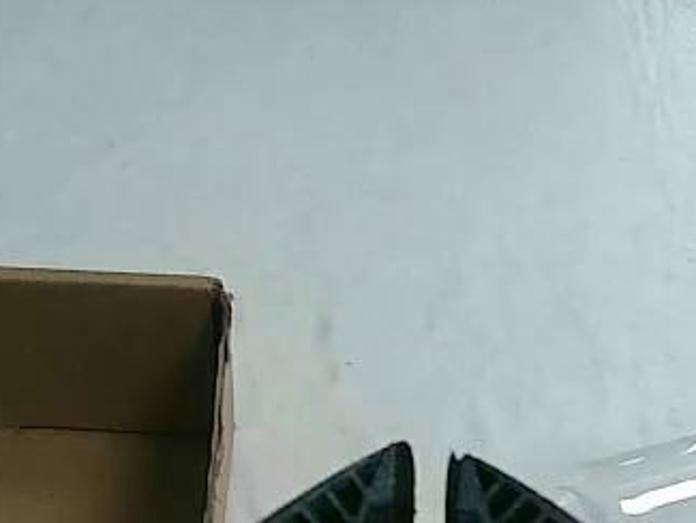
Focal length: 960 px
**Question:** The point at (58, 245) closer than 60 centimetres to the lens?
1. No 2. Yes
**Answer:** 2

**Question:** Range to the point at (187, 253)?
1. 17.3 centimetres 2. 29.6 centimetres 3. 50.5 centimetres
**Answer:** 2

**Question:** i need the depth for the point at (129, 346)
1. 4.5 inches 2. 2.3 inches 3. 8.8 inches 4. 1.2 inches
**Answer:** 3

